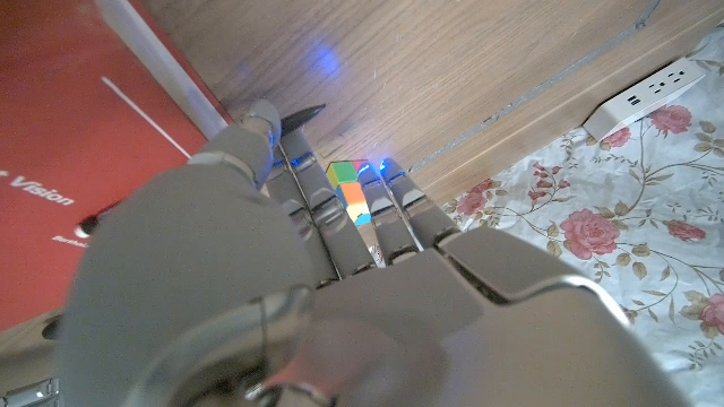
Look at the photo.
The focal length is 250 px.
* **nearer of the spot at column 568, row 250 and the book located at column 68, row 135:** book located at column 68, row 135
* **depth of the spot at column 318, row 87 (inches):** 7
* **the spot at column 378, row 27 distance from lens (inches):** 6
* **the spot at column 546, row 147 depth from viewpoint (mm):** 533
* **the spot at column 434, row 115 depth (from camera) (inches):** 10
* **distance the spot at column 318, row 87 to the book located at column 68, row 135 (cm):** 13
